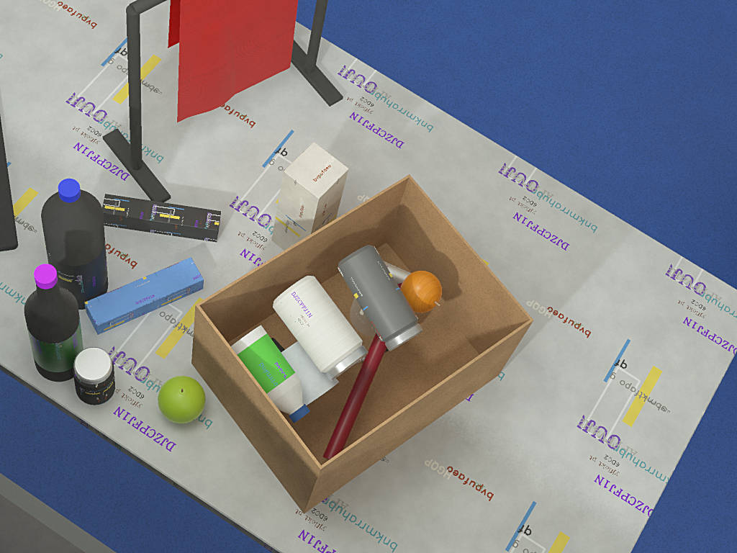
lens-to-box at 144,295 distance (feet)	7
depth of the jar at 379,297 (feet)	6
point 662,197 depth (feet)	11
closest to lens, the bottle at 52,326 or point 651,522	bottle at 52,326
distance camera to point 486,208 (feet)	7
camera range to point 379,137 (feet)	7
